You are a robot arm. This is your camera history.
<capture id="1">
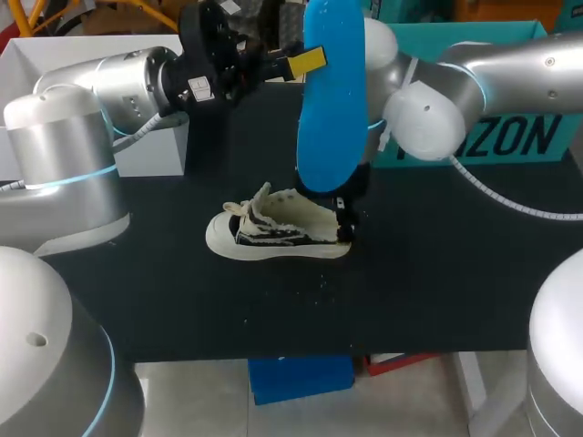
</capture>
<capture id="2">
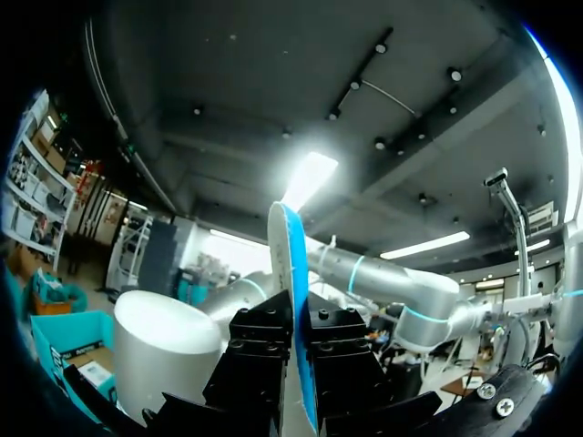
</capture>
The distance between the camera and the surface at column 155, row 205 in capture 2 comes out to 3.63 metres.
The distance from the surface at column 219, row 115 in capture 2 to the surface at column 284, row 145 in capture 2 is 0.91 metres.
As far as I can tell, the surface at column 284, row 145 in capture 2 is 2.23 metres from the camera.
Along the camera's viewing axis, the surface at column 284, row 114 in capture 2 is 1.81 metres out.
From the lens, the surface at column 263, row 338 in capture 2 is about 0.08 metres away.
